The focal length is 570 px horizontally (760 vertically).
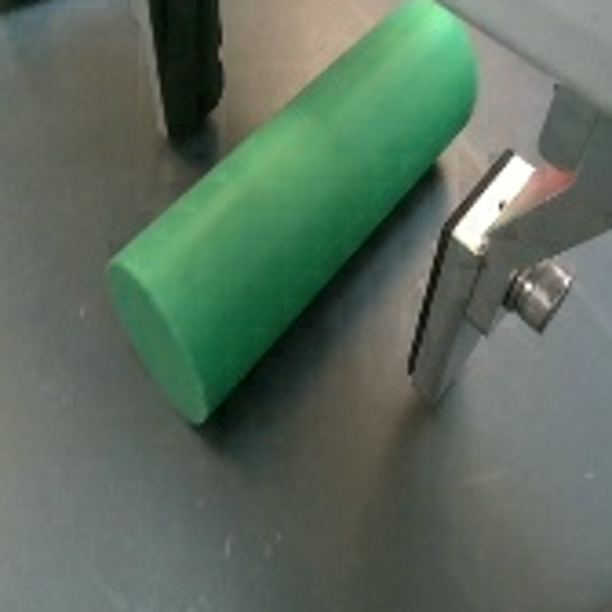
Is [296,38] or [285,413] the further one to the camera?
[296,38]

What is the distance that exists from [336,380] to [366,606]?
4.0 cm

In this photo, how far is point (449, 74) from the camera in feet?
0.546

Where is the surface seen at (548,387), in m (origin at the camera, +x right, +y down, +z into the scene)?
(0.059, 0.015, 0.141)

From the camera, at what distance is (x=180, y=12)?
0.162 meters

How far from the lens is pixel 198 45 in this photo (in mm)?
174

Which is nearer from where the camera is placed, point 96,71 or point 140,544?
point 140,544

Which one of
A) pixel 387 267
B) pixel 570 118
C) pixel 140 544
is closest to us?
pixel 570 118

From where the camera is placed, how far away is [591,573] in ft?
0.397

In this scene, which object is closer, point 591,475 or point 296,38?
point 591,475

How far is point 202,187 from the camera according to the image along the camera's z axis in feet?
0.439

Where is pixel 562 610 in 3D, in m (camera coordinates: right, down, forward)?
(0.052, 0.047, 0.117)

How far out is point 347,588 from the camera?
115 mm

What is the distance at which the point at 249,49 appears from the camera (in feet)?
0.628

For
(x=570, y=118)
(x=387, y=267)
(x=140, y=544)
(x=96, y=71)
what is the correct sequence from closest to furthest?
(x=570, y=118), (x=140, y=544), (x=387, y=267), (x=96, y=71)

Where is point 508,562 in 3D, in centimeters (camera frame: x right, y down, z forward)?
(4.2, 4.1, 12.1)

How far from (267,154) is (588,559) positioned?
9.8 centimetres

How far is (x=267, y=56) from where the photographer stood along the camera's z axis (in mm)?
191

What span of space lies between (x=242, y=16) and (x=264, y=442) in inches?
4.82

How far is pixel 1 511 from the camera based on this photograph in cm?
11.6

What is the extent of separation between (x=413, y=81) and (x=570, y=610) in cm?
10.4

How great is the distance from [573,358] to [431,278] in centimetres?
4.8
